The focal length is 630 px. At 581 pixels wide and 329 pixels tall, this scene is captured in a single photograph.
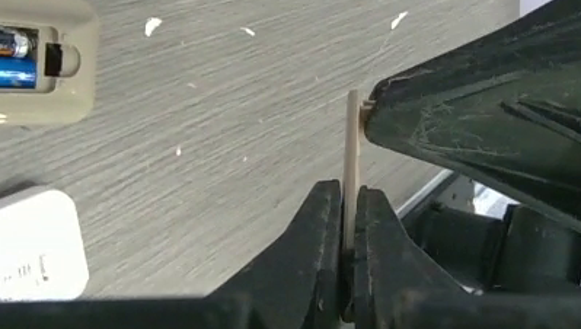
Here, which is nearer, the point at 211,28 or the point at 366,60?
the point at 211,28

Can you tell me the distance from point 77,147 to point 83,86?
3.7 cm

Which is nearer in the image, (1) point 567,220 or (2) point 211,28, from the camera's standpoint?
(1) point 567,220

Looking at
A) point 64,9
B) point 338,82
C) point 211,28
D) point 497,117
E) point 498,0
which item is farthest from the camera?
point 498,0

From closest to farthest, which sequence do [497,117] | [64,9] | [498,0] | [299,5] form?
[497,117] → [64,9] → [299,5] → [498,0]

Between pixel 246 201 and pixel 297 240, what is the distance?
0.260m

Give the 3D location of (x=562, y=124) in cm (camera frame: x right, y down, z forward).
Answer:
(6.8, -1.0, 15.0)

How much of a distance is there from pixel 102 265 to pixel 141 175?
0.141ft

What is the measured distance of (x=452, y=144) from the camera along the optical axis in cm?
16.1

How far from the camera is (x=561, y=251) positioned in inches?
17.66

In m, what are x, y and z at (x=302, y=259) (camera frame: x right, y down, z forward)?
(0.002, 0.014, 0.096)

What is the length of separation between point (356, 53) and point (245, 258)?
0.159 meters

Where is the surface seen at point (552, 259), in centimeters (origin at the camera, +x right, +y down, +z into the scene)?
(19.3, 7.0, 44.9)

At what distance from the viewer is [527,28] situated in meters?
0.148

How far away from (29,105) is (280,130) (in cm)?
16.9

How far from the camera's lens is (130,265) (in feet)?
1.002

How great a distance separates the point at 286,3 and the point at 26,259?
19.7 centimetres

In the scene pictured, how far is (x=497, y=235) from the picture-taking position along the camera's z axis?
0.495m

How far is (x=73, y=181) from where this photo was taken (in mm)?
273

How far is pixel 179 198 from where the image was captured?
0.323 meters

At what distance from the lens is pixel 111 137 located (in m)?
0.285

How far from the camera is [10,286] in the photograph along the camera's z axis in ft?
0.774
